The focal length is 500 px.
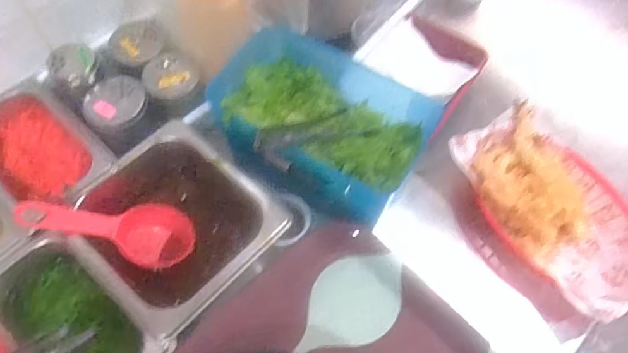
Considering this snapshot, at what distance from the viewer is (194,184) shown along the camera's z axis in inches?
21.75

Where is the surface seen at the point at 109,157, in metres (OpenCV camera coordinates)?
(-0.206, -0.019, 0.509)

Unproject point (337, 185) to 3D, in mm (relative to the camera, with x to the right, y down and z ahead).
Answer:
(23, 10, 513)

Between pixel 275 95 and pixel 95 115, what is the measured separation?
0.187 metres

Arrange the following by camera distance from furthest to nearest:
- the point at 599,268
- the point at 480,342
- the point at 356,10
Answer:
the point at 356,10
the point at 599,268
the point at 480,342

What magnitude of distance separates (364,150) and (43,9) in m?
0.366

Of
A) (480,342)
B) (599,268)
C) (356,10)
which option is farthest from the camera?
(356,10)

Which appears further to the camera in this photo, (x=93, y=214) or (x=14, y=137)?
(x=14, y=137)

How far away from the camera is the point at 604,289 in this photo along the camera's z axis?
1.643ft

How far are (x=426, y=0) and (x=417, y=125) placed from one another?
266mm

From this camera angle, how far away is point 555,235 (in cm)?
52.1

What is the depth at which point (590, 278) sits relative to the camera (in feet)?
1.677

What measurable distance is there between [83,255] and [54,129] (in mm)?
168

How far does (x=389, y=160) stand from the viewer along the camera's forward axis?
20.23 inches

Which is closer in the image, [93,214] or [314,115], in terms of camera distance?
[93,214]

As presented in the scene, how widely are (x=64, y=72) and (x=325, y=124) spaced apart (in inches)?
10.98

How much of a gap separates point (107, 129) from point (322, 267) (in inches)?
10.36

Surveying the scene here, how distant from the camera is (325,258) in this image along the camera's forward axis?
1.659ft

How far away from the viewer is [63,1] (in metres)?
0.538

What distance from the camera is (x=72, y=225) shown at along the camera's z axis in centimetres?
47.1

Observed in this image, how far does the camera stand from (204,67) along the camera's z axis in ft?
1.775

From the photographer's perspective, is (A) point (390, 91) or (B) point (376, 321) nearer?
(B) point (376, 321)

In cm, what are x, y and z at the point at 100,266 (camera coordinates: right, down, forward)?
(-19.2, 8.1, 45.4)
